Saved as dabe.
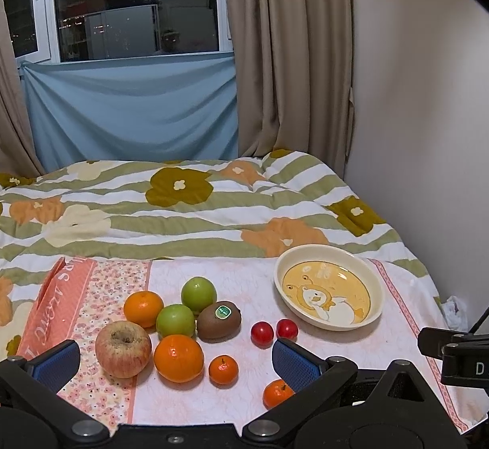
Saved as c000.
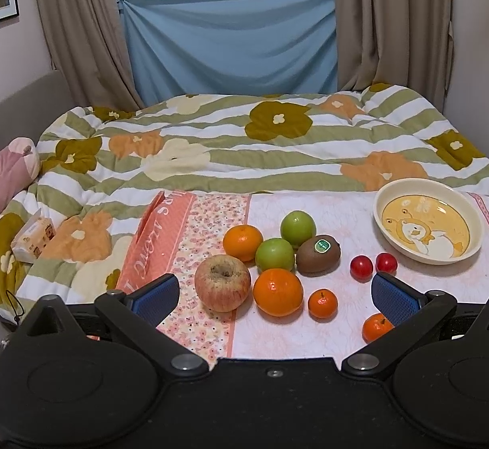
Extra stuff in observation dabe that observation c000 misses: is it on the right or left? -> Right
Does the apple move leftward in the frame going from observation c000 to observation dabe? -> Yes
